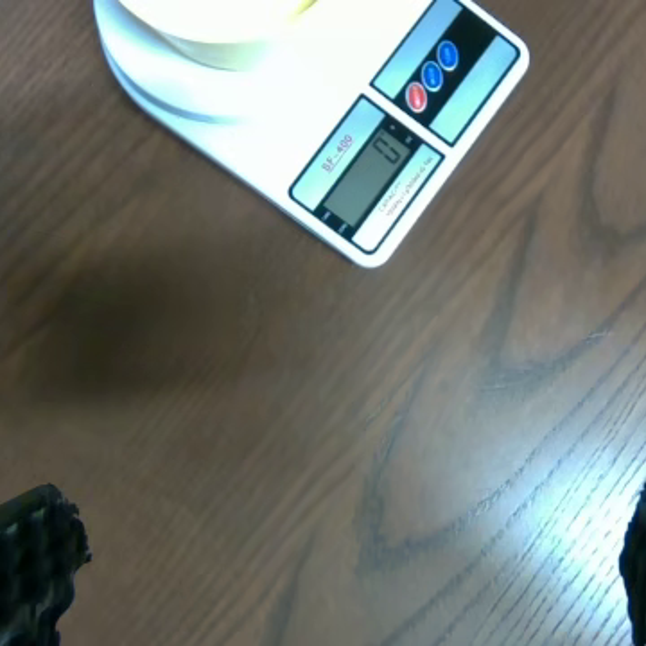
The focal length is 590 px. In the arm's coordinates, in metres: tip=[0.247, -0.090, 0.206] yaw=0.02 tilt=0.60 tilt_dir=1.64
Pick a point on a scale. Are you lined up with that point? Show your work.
Scale: at (345, 124)
Where the gripper would land if lowered straight down: (368, 443)
Error right in the image ≈ -0.013 m
Error up in the image ≈ 0.165 m
Image right, in the arm's axes = (cos(yaw), sin(yaw)) = (cos(0.02), sin(0.02)) = (1.000, 0.020)
Image up, in the arm's axes = (-sin(yaw), cos(yaw)) = (-0.020, 1.000)
Move = error right × image right + error up × image up = -0.013 × (1.000, 0.020) + 0.165 × (-0.020, 1.000) = (-0.016, 0.165) m
Goal = tip + move = (0.247, -0.090) + (-0.016, 0.165) = (0.231, 0.075) m
Distance to move = √((-0.016)² + 0.165²) = 0.166 m
Lined up (within 0.02 m)? 0.166 ≥ 0.02, so no
